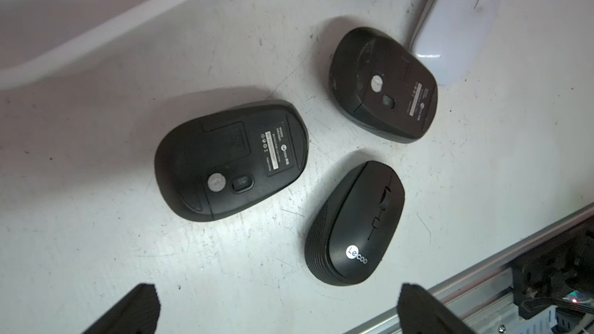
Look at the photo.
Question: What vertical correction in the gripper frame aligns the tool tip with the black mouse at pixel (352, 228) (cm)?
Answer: Down 4.4 cm

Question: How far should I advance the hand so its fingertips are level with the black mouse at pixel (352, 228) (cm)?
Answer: About 8.2 cm

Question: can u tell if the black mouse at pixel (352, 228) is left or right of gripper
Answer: Right

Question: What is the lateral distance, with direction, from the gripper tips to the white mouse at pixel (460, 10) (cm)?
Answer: Right 14.1 cm

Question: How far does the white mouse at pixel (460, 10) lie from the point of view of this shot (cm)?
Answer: About 20.2 cm

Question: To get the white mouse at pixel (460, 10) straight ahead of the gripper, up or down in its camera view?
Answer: Up

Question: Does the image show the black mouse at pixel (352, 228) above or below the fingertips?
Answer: Above

